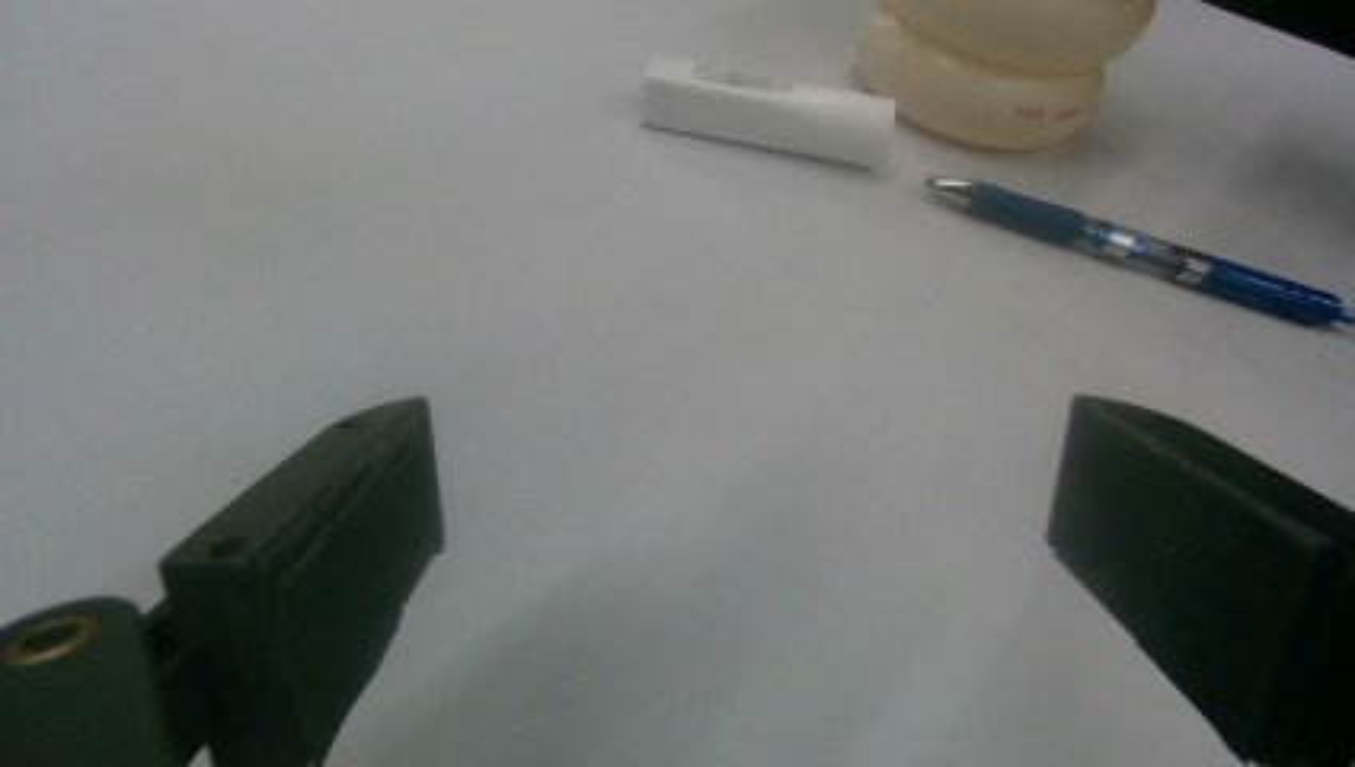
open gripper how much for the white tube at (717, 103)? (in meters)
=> 0.022 m.
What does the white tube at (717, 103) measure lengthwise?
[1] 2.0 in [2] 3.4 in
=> [2] 3.4 in
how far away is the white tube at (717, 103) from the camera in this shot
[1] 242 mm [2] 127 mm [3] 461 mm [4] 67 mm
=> [1] 242 mm
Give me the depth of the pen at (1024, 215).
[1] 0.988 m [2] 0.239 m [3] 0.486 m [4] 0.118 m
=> [2] 0.239 m
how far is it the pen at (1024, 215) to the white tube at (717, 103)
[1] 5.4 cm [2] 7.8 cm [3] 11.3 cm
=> [3] 11.3 cm
